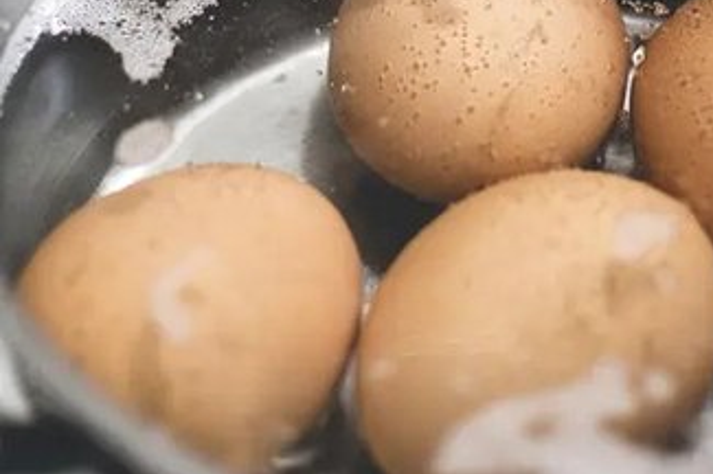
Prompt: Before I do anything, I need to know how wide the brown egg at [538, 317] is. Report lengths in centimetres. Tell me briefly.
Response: 3.9 cm wide.

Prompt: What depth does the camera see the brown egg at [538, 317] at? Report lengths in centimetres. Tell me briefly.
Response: Looks like 33.3 cm.

